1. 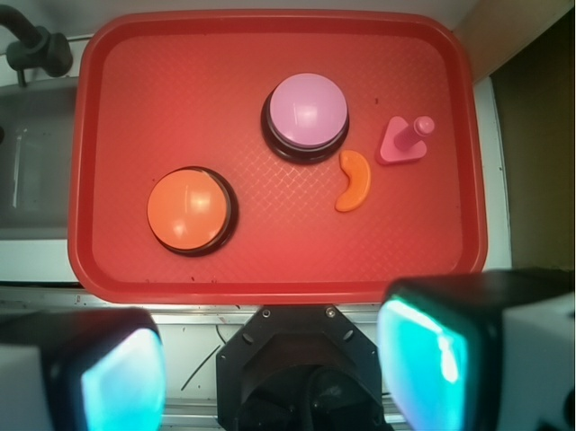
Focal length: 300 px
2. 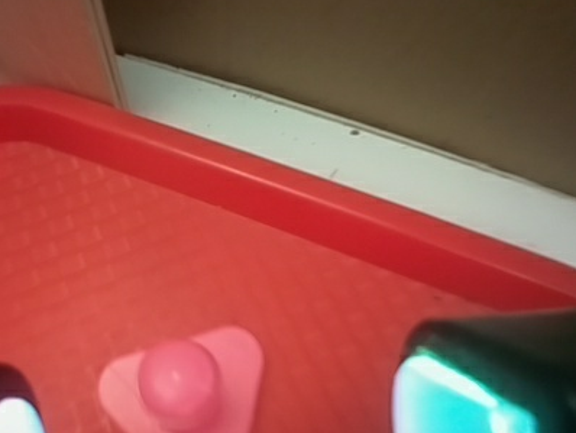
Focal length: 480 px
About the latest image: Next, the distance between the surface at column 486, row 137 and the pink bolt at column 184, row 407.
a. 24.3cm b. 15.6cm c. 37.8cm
b

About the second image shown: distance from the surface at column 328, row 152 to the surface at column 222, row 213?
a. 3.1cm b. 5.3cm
b

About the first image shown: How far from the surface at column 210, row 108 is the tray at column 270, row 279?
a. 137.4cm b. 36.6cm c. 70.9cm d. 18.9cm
d

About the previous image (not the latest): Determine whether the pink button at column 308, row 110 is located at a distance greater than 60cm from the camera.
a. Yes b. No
b

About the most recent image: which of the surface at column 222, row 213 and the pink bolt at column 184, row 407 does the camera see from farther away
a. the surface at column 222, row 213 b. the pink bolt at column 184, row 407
a

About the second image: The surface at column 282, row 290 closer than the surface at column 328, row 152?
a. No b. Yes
b

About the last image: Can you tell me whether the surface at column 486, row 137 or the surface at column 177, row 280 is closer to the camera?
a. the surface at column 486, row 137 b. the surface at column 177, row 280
b

